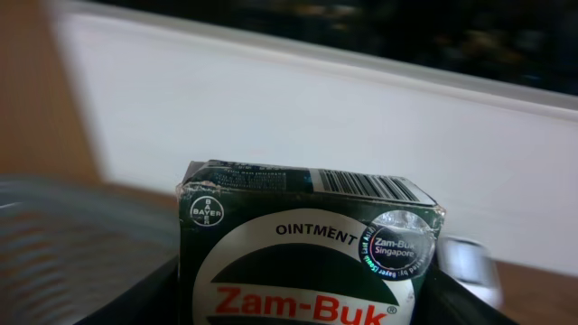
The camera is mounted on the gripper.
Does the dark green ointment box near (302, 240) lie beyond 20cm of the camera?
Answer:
No
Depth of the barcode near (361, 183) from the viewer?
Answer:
7.8cm
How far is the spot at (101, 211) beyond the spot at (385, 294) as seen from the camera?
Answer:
51.1cm
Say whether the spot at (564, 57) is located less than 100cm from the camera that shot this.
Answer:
Yes
